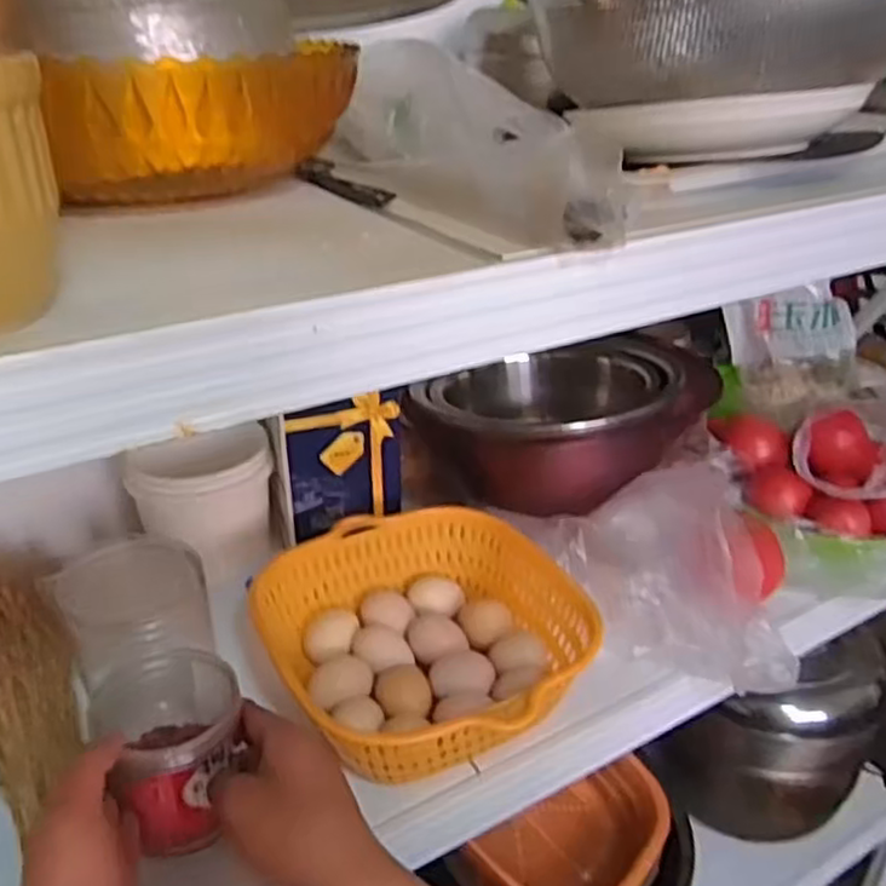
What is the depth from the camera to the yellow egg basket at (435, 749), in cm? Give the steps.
Edge pixels: (294, 698), (559, 565)
Actual span across the line of sight ≈ 21.9 cm
Apparent span = √((559 − 294)² + (698 − 565)²) = 297 px
Focal length ≈ 830 px
Depth = focal length × actual span / apparent span = 830 × 21.9 / 297 = 61.2 cm
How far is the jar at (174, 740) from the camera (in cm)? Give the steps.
Edge pixels: (167, 650), (167, 856)
Actual span across the line of sight ≈ 12.5 cm
Apparent span = 856 − 650 = 206 px
Depth = focal length × actual span / apparent span = 830 × 12.5 / 206 = 50.4 cm
